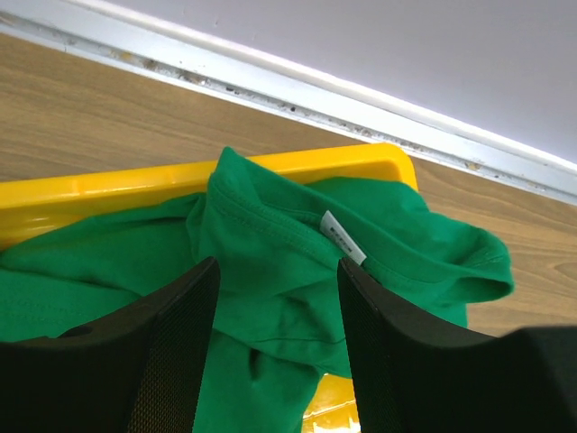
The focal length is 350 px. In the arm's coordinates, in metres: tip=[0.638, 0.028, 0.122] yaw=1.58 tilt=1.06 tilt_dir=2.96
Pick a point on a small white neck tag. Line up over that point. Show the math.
Small white neck tag: at (331, 227)
Spot straight below the gripper: (264, 261)
Offset right in the picture ≈ 0.034 m
Offset up in the picture ≈ 0.017 m
Picture right, in the arm's axes = (cos(yaw), sin(yaw)) = (cos(1.58), sin(1.58)) = (-0.009, 1.000)
Picture up, in the arm's axes = (-sin(yaw), cos(yaw)) = (-1.000, -0.009)
Move = offset right · picture right + offset up · picture up = 0.034 · (-0.009, 1.000) + 0.017 · (-1.000, -0.009) = (-0.017, 0.034) m
New position = tip + move = (0.638, 0.028) + (-0.017, 0.034) = (0.621, 0.062) m
Length of the move = √((-0.017)² + 0.034²) = 0.038 m
Lined up already (within 0.02 m)? 0.038 ≥ 0.02, so no
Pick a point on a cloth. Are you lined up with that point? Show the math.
Cloth: at (277, 334)
Spot straight below the gripper: (264, 261)
Offset right in the picture ≈ 0.015 m
Offset up in the picture ≈ -0.039 m
Picture right, in the arm's axes = (cos(yaw), sin(yaw)) = (cos(1.58), sin(1.58)) = (-0.009, 1.000)
Picture up, in the arm's axes = (-sin(yaw), cos(yaw)) = (-1.000, -0.009)
Move = offset right · picture right + offset up · picture up = 0.015 · (-0.009, 1.000) + (-0.039) · (-1.000, -0.009) = (0.039, 0.015) m
New position = tip + move = (0.638, 0.028) + (0.039, 0.015) = (0.677, 0.043) m
Length of the move = √(0.039² + 0.015²) = 0.042 m
Lined up (within 0.02 m)? 0.042 ≥ 0.02, so no
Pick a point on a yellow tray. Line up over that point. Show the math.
Yellow tray: at (37, 207)
Spot straight below the gripper: (264, 261)
Offset right in the picture ≈ -0.105 m
Offset up in the picture ≈ 0.026 m
Picture right, in the arm's axes = (cos(yaw), sin(yaw)) = (cos(1.58), sin(1.58)) = (-0.009, 1.000)
Picture up, in the arm's axes = (-sin(yaw), cos(yaw)) = (-1.000, -0.009)
Move = offset right · picture right + offset up · picture up = -0.105 · (-0.009, 1.000) + 0.026 · (-1.000, -0.009) = (-0.025, -0.105) m
New position = tip + move = (0.638, 0.028) + (-0.025, -0.105) = (0.613, -0.077) m
Length of the move = √((-0.025)² + (-0.105)²) = 0.108 m
Lined up already (within 0.02 m)? 0.108 ≥ 0.02, so no
